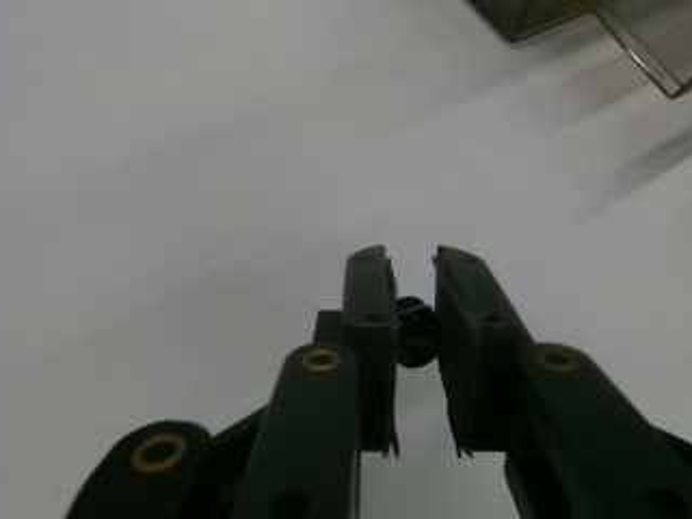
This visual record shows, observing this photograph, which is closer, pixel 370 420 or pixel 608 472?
pixel 608 472

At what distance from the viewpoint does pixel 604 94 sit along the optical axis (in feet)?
0.643

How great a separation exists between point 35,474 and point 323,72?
166 mm

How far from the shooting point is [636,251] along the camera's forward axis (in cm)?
16.4

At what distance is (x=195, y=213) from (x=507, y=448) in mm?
125

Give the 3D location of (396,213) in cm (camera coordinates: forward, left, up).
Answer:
(16.6, -1.8, 1.6)

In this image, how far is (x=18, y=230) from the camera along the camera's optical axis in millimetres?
157

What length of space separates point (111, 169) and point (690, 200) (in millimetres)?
216

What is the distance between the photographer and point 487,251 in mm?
161

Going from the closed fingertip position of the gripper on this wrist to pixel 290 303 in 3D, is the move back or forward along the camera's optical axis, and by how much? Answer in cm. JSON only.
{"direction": "forward", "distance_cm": 3.7}

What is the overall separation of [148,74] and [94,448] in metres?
0.137

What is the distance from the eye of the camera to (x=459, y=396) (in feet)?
0.266

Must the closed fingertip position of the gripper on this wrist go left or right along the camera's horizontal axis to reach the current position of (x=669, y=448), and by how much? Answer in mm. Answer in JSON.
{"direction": "right", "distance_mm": 24}

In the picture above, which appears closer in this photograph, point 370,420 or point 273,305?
point 370,420

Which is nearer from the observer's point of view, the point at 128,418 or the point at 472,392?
the point at 472,392

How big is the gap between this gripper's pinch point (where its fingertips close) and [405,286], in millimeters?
41

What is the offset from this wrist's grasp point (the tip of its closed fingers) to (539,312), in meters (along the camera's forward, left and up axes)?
(0.040, -0.050, -0.010)

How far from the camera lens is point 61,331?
143 mm

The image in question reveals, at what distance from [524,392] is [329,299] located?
0.089m

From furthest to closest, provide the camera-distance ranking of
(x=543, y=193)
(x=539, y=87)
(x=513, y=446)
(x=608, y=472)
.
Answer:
(x=539, y=87) → (x=543, y=193) → (x=513, y=446) → (x=608, y=472)

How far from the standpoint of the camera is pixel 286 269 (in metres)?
0.155

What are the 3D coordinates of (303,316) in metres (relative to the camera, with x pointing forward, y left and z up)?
(0.149, 0.013, -0.018)

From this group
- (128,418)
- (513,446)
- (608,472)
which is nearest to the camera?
(608,472)

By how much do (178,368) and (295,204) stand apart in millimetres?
66

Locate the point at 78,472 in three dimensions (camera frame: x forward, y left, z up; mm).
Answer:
(128, 72, -57)

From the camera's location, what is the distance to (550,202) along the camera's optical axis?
0.172 metres

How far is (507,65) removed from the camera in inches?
7.85
